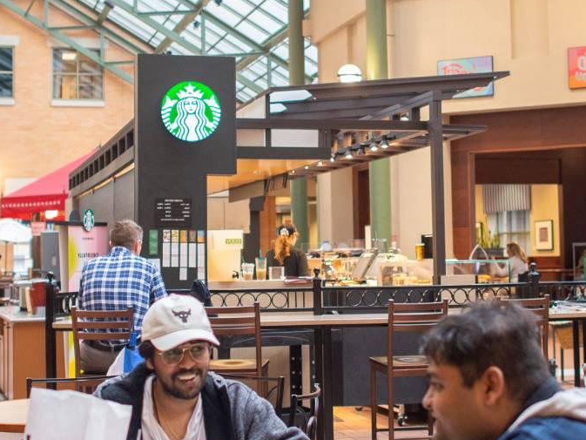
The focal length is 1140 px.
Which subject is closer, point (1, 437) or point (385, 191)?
point (1, 437)

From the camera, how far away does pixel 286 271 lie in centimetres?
1251

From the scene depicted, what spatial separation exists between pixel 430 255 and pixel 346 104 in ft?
10.6

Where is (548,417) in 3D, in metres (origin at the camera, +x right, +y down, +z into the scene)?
(0.42, 0.32, 1.89)

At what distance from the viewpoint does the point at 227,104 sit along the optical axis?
31.4 ft

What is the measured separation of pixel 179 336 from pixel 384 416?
623 centimetres

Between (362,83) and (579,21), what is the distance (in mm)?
5662

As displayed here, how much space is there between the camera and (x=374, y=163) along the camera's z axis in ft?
52.7

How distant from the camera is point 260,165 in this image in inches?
644

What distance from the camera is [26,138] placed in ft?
97.7

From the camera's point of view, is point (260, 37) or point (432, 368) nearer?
point (432, 368)

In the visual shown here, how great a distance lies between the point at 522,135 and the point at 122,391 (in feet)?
42.3

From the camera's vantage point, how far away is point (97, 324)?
6833 mm

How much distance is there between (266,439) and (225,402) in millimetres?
175

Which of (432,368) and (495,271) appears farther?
(495,271)

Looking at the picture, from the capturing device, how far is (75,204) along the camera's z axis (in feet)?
64.1

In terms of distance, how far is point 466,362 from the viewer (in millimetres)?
2057

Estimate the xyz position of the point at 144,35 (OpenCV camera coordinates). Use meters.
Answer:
(-3.90, -4.84, 29.83)

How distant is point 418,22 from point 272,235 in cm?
772

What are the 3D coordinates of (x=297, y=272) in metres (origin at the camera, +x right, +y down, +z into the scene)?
(0.05, 0.57, 12.51)

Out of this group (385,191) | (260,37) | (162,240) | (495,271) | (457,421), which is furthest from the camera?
(260,37)

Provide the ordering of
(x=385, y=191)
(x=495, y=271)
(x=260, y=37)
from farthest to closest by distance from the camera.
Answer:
(x=260, y=37)
(x=385, y=191)
(x=495, y=271)

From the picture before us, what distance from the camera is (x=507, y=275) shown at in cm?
1172
